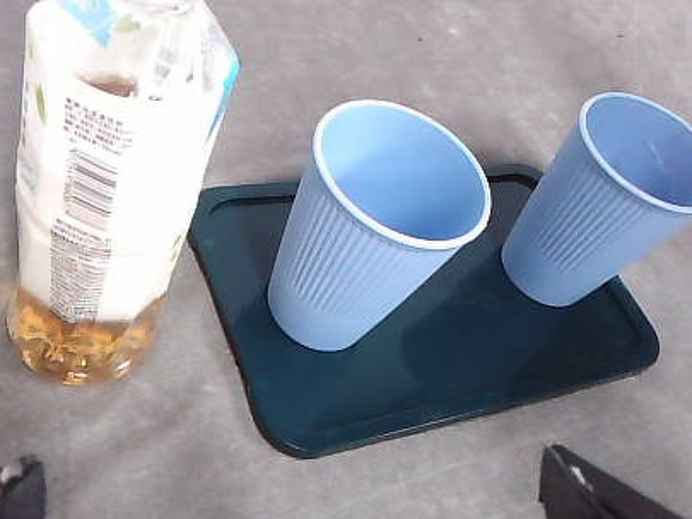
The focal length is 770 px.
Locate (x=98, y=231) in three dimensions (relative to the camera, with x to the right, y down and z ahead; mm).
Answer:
(-83, -10, 256)

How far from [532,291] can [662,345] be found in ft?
0.32

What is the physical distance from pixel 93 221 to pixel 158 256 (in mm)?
34

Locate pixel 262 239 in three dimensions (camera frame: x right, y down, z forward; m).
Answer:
(-0.046, -0.011, 0.421)

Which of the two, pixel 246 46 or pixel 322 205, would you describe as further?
pixel 246 46

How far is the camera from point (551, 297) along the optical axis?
46.8cm

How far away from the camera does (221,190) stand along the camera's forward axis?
1.407ft

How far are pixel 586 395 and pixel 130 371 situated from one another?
0.26 m

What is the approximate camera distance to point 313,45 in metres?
0.55

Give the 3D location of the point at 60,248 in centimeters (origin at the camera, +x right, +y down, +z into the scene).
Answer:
(-10.0, -0.4, 26.7)

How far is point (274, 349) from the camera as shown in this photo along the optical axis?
38.1cm

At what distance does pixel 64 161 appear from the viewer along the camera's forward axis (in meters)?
0.24

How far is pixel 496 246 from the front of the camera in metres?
0.49

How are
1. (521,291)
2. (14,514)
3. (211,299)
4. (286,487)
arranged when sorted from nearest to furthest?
(14,514) → (286,487) → (211,299) → (521,291)

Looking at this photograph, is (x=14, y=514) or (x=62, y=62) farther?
(x=62, y=62)

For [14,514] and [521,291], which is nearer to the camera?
[14,514]

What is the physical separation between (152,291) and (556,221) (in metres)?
0.23

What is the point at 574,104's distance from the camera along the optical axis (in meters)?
0.62

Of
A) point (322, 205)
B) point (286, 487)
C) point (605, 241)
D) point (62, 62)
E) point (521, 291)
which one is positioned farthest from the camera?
point (521, 291)

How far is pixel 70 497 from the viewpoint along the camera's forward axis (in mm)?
308

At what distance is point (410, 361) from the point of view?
40.9 centimetres

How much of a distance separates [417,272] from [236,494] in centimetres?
12.5

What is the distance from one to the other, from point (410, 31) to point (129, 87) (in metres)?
0.41
